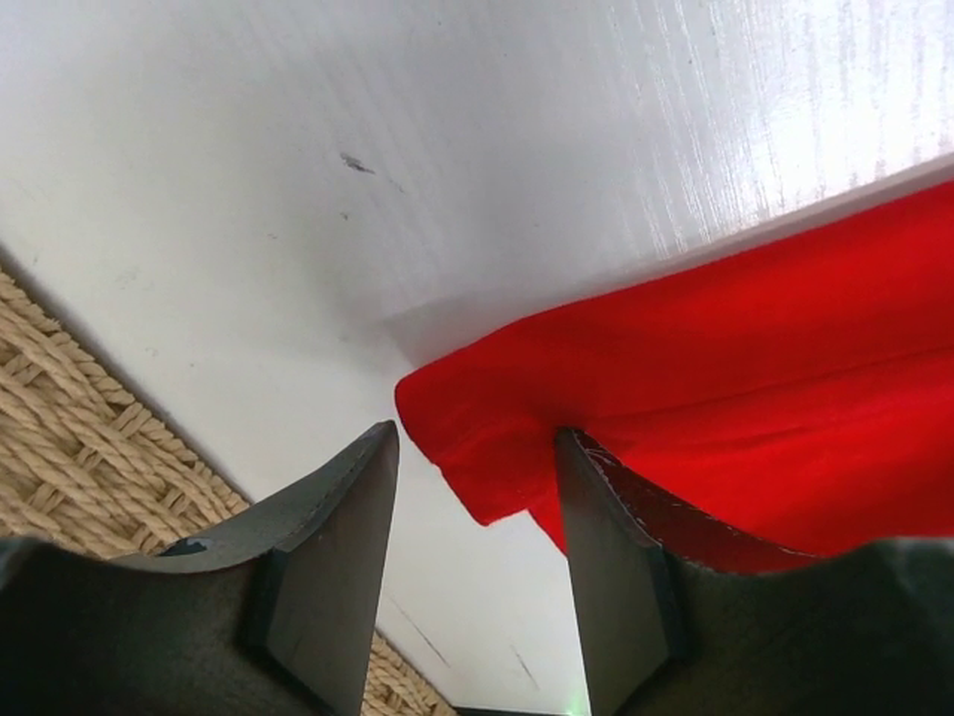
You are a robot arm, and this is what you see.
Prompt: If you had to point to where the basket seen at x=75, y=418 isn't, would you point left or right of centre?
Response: Right

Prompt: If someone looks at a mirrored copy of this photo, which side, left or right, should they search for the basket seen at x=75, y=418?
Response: Right

